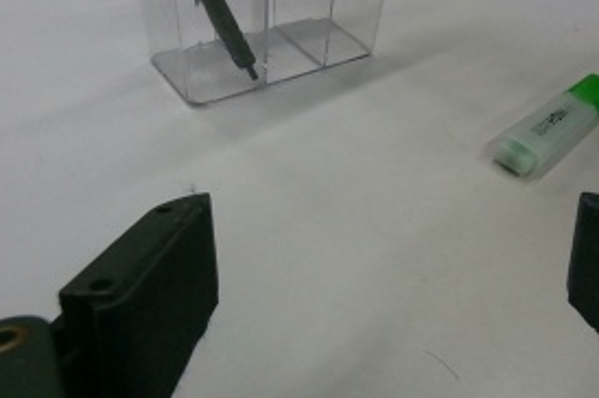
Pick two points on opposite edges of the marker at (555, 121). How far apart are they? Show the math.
True size ~ 2.8 cm
Endpoints: (543, 105), (574, 145)
Size in pixels = sqrt((574 - 543)**2 + (145 - 105)**2) = 51 px
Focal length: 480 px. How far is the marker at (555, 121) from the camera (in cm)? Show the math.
Depth = focal length * true size / size in pixels = 480 * 2.8 / 51 = 26.4 cm
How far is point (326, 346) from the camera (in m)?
0.162
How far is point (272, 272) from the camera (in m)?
0.180
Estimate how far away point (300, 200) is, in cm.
20.9
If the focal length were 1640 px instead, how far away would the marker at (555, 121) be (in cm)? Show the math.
Depth = focal length * true size / size in pixels = 1640 * 2.8 / 51 = 90.0 cm
